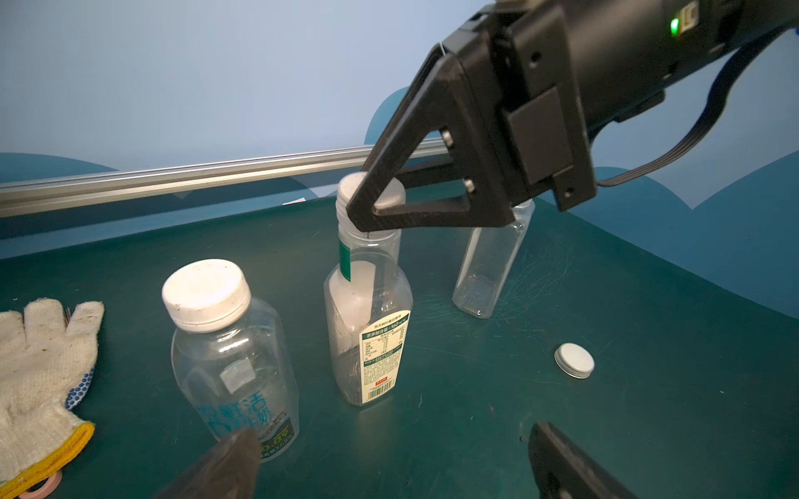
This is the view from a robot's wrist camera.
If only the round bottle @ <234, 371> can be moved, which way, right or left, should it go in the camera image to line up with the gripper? right
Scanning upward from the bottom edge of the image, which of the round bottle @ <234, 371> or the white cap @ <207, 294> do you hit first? the round bottle
